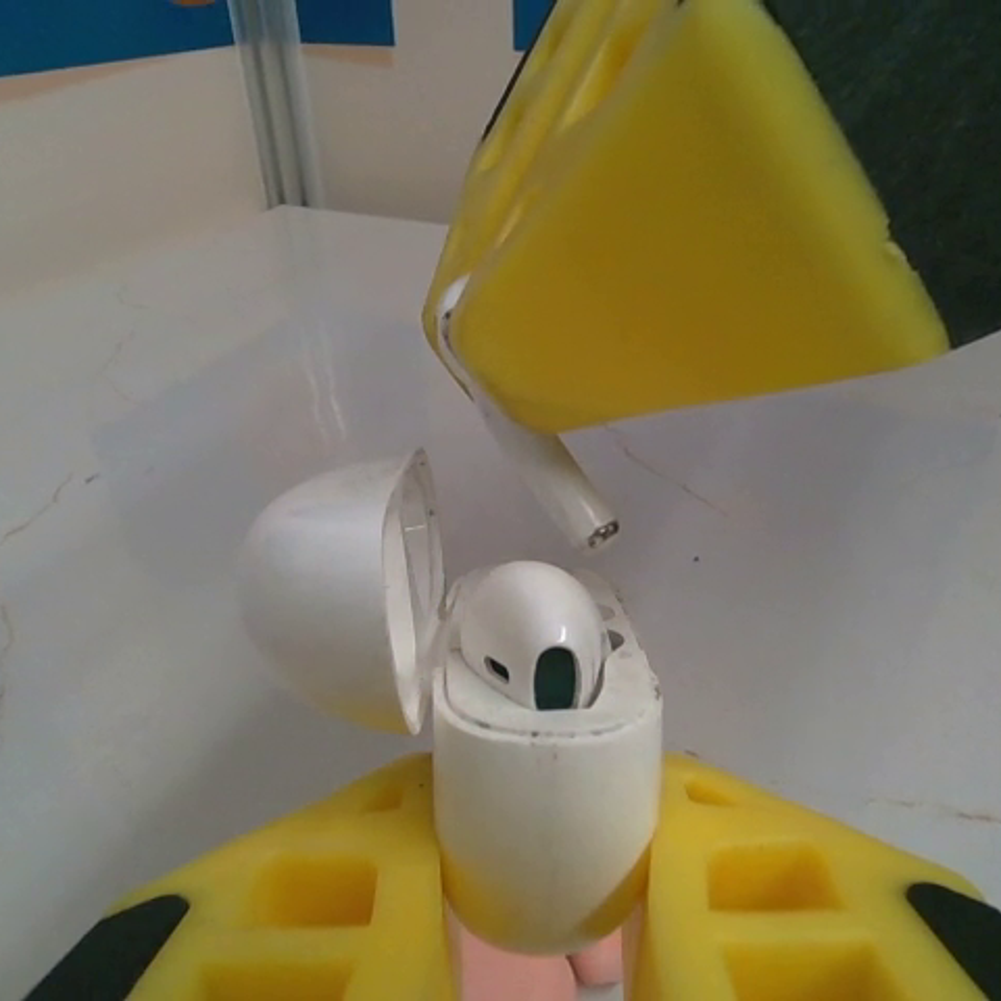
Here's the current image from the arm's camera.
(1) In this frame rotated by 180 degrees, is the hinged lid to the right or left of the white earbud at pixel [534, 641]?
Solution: right
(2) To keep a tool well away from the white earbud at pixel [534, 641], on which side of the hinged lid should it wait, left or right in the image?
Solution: left
